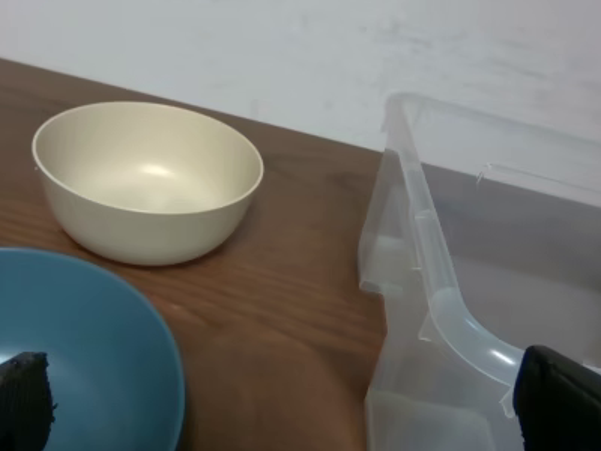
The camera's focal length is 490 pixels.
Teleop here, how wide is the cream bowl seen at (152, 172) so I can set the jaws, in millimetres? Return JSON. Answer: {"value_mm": 151}
